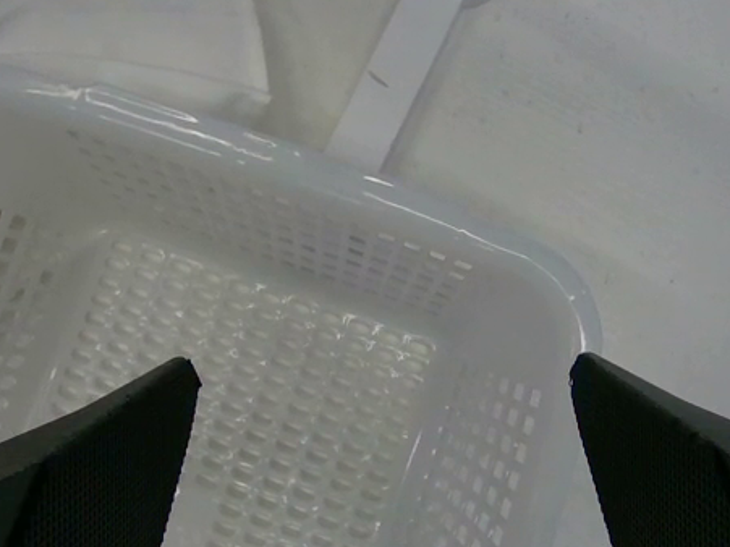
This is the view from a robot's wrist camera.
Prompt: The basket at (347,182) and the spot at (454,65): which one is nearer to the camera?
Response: basket at (347,182)

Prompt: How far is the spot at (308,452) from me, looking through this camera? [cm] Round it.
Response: 32

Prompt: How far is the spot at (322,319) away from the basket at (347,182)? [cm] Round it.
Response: 11

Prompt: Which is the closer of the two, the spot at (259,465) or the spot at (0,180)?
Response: spot at (0,180)

